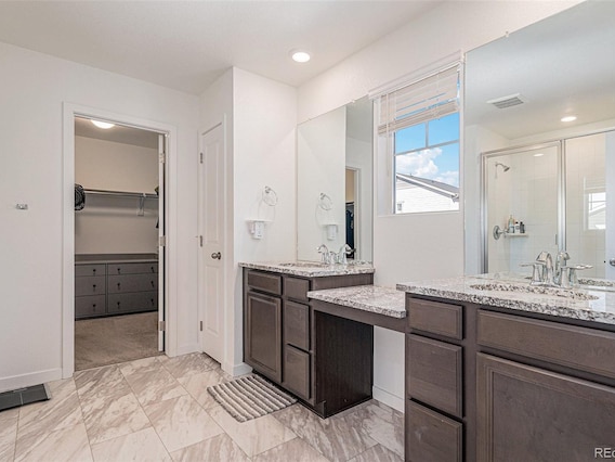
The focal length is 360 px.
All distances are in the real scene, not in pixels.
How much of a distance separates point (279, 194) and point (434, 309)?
80.8 inches

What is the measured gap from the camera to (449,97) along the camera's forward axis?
207cm

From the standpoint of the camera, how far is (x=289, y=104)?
333cm

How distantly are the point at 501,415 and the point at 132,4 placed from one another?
282 centimetres

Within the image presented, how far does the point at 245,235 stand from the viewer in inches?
120

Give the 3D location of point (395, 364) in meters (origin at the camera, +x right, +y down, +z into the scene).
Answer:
(0.59, 0.88, 2.37)

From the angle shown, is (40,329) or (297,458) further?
(40,329)

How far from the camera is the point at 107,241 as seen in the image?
218 inches

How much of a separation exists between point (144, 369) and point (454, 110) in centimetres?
308

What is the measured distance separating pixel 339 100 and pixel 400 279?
1.49 m

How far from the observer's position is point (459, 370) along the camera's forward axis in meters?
1.38

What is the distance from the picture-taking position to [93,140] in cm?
536

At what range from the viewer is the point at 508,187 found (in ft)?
6.02

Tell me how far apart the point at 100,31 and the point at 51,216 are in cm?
143

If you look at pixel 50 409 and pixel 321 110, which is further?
pixel 321 110

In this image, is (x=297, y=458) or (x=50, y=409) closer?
(x=297, y=458)

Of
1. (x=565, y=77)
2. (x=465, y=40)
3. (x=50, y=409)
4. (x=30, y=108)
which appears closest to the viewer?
(x=565, y=77)

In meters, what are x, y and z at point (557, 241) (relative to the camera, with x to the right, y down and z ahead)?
(1.16, 0.05, 1.63)

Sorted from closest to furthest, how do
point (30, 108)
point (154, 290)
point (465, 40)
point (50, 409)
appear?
point (465, 40) < point (50, 409) < point (30, 108) < point (154, 290)

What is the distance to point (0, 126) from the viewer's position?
106 inches

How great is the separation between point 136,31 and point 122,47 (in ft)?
0.96

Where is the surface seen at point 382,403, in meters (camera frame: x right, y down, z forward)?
(0.51, 1.16, 2.42)

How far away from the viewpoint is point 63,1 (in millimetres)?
2180
